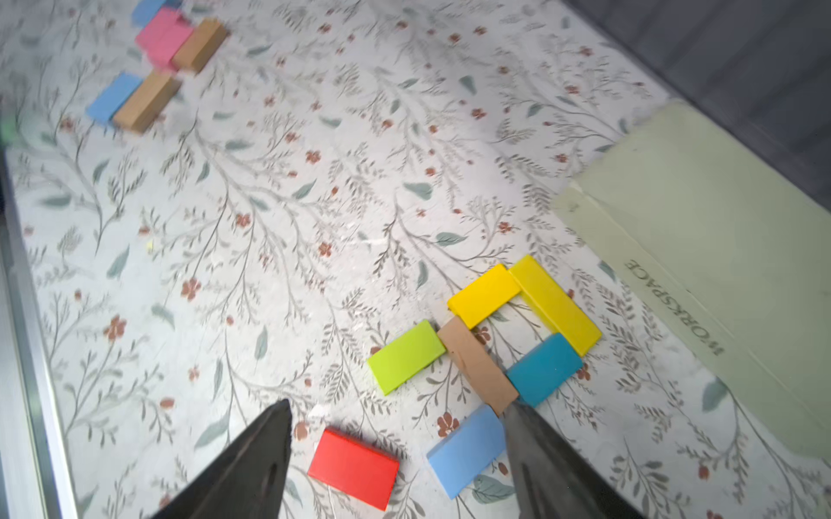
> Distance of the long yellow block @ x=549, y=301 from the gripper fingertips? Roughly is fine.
Approximately 21 cm
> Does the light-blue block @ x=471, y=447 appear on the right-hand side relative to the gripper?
Yes
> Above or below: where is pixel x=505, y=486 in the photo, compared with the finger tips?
Below
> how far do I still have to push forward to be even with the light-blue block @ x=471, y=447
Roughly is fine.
Approximately 7 cm
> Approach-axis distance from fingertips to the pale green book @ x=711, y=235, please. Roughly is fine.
Approximately 18 cm
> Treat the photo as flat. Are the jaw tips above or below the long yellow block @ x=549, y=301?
Below
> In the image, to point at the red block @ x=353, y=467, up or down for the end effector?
Down
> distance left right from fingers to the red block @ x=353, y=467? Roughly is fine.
4 cm left
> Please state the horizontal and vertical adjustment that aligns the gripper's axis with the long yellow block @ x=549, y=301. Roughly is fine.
13 cm right, then 6 cm down
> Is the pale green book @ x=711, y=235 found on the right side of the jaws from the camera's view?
Yes
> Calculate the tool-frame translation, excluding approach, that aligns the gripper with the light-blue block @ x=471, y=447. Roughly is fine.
5 cm right, then 13 cm down
